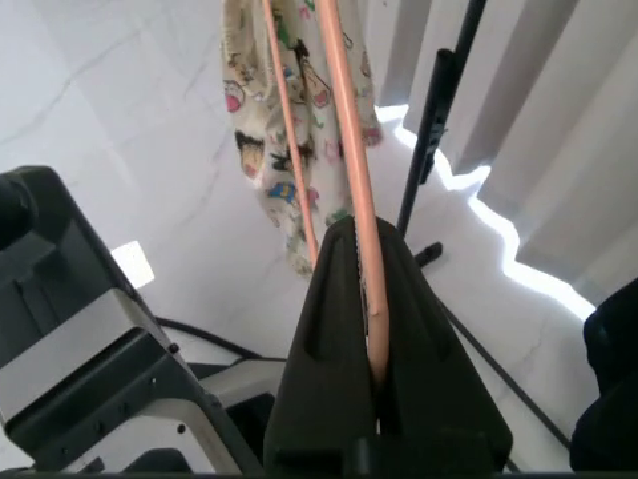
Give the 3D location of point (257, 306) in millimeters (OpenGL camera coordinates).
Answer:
(-172, -187, -1207)

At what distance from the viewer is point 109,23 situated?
1.764 m

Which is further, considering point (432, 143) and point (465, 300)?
point (465, 300)

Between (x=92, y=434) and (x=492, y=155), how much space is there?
4.094 feet

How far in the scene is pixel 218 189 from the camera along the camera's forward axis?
1.406 meters

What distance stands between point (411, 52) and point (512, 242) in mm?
668

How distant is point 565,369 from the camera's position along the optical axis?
1.109 meters

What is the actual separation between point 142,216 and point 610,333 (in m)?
1.225

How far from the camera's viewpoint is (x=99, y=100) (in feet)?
5.099

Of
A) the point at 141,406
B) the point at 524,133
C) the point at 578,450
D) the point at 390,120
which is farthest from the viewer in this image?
the point at 390,120

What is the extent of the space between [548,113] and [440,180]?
45.1 cm

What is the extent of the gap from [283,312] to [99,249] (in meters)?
0.786

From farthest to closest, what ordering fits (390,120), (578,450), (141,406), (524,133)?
(390,120), (524,133), (578,450), (141,406)

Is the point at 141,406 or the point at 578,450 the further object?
the point at 578,450

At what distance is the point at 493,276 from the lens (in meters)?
1.240

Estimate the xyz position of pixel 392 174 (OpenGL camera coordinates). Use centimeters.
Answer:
(24.5, 21.4, -142.4)

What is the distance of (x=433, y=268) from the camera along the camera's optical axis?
1268 millimetres

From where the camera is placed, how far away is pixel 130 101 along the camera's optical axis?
5.116 ft

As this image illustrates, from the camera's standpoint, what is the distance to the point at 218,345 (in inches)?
45.06

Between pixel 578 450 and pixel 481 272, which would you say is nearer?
pixel 578 450

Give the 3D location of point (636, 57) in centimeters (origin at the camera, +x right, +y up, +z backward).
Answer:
(57.1, 32.7, -75.9)

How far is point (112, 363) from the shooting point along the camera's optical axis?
397mm

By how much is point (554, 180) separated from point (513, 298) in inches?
13.90
